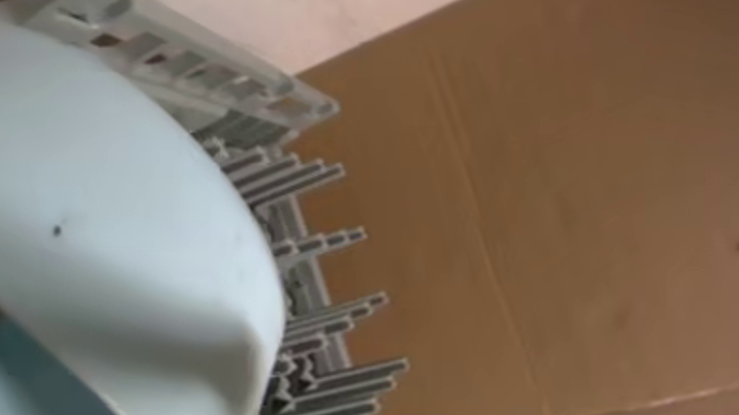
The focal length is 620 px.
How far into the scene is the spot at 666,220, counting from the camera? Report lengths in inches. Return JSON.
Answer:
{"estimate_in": 22.2}
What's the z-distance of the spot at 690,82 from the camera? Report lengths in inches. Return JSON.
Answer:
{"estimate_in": 22.1}
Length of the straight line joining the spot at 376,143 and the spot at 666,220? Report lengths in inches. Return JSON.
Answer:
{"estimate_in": 10.3}
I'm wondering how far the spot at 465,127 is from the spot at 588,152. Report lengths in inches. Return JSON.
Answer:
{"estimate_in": 4.2}
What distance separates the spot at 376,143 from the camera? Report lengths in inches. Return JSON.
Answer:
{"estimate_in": 24.4}
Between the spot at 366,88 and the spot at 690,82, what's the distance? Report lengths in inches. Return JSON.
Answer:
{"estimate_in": 10.8}
